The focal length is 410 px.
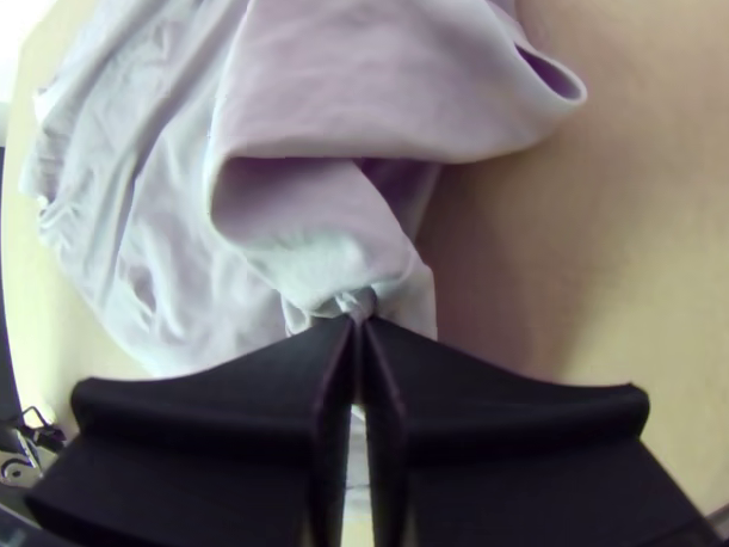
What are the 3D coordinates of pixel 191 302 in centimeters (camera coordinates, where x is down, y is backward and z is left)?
(1.9, -22.3, 9.9)

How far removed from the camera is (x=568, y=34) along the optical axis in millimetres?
136

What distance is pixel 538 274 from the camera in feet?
0.510

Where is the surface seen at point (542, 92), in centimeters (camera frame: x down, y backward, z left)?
(-5.8, -11.6, -5.9)

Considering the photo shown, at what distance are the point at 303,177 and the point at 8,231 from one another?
0.677 m

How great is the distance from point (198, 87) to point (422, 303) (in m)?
0.195

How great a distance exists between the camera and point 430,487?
38 millimetres

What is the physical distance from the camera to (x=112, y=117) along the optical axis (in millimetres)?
269

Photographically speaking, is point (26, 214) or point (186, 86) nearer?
point (186, 86)

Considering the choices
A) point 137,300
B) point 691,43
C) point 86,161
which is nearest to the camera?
point 691,43

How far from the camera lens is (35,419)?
0.427 metres

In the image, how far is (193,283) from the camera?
225 mm

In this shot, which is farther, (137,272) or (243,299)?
(137,272)

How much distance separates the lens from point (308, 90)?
4.63 inches

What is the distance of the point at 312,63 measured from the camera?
0.120 metres

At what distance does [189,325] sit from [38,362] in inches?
17.26

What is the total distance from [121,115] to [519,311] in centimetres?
30.5

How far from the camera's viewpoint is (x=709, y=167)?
0.117 meters

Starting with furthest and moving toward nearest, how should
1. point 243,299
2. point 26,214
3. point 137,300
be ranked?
point 26,214 → point 137,300 → point 243,299

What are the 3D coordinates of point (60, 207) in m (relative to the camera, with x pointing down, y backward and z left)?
(-0.055, -0.326, 0.306)

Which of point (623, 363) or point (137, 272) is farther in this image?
point (137, 272)

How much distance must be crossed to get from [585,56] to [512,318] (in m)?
0.114
